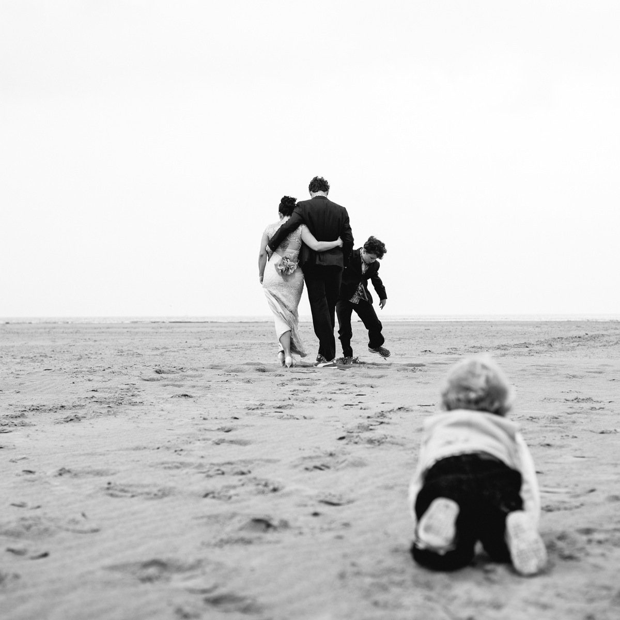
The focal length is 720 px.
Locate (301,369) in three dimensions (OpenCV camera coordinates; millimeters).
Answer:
(-92, 636, 7719)

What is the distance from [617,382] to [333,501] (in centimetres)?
461

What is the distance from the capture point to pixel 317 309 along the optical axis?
789 centimetres

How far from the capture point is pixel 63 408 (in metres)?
5.41

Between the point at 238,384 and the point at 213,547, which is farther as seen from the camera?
the point at 238,384

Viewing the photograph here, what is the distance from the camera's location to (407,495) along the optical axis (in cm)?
294

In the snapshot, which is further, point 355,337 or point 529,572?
point 355,337

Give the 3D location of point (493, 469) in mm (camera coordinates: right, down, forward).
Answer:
(579, 505, 2268)

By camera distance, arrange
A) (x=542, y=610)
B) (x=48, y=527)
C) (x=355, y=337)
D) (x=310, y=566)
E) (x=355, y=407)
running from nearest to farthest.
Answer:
(x=542, y=610) → (x=310, y=566) → (x=48, y=527) → (x=355, y=407) → (x=355, y=337)

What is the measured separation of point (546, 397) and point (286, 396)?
80.7 inches

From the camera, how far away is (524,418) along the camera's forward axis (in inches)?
181

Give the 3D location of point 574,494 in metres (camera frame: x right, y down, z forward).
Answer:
(1.07, 0.75, 2.92)

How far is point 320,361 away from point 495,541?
19.3ft

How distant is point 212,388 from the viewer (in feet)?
20.9

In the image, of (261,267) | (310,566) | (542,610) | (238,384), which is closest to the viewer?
(542,610)

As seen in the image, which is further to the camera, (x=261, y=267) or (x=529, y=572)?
(x=261, y=267)

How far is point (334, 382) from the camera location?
6.72 metres

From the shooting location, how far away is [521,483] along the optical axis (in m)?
2.26

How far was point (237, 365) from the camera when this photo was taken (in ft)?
27.3

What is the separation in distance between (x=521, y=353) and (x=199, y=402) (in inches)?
256

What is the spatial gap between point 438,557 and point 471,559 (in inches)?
5.7

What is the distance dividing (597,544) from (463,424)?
58cm

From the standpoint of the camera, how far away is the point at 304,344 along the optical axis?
44.9 ft
